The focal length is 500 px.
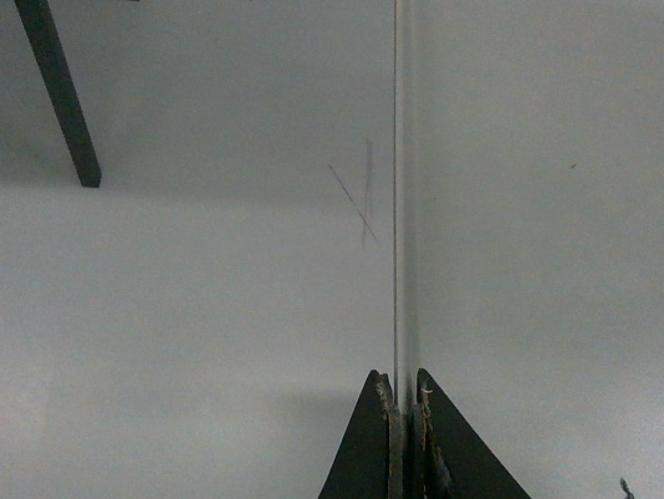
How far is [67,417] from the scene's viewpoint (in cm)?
87.6

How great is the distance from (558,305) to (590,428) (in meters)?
0.03

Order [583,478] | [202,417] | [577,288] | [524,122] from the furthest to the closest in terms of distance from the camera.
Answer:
[202,417], [524,122], [577,288], [583,478]

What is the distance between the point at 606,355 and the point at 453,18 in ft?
0.38

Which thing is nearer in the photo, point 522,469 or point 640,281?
point 522,469

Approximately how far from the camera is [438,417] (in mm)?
80

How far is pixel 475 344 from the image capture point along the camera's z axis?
0.11 metres

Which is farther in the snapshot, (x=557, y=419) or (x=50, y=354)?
(x=50, y=354)

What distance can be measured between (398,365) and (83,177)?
1.10 metres

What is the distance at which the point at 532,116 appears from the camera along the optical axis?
0.494 feet

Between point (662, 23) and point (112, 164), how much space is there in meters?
1.11

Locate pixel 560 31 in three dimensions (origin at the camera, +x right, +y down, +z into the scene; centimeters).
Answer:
(7.9, -7.5, 17.3)

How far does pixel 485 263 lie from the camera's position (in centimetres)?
12.3

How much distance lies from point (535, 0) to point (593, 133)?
5.9cm

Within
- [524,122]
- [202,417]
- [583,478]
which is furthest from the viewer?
[202,417]

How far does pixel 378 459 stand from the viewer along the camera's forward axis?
0.07m

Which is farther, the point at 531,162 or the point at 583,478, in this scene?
the point at 531,162

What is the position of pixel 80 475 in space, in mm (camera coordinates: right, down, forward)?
(-423, 382, 836)

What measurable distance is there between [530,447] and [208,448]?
0.87 m

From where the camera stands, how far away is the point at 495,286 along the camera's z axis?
4.71 inches

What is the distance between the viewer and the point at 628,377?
11.1cm

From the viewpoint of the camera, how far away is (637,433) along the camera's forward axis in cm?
10.5

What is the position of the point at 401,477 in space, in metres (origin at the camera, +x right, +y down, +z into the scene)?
(0.011, 0.037, 0.079)
